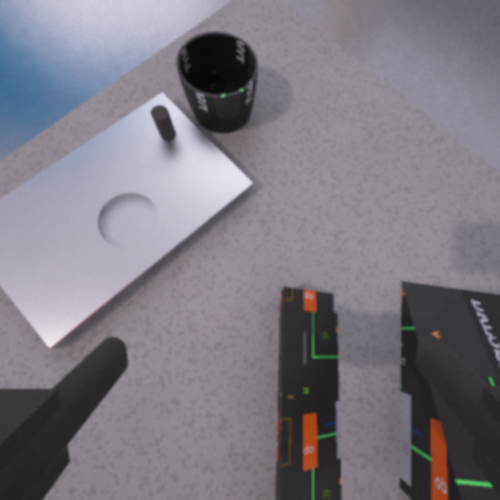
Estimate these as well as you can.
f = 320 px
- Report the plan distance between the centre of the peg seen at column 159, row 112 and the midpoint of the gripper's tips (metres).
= 0.174
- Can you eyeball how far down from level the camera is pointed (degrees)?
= 75
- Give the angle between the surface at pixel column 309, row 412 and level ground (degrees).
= 32
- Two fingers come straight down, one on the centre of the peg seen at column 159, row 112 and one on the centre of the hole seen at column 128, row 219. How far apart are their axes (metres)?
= 0.074
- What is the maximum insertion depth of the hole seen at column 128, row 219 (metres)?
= 0.006
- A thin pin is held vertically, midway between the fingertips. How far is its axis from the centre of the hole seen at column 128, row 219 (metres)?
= 0.129
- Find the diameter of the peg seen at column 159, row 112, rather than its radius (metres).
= 0.012
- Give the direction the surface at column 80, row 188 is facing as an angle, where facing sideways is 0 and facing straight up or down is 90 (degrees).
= 90
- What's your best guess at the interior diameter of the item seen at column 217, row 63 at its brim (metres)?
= 0.054
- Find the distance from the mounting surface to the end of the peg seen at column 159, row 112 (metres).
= 0.025
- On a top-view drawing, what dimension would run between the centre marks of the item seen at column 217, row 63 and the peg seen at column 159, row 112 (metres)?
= 0.055
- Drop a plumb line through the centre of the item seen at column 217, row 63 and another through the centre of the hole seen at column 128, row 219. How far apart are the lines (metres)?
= 0.125
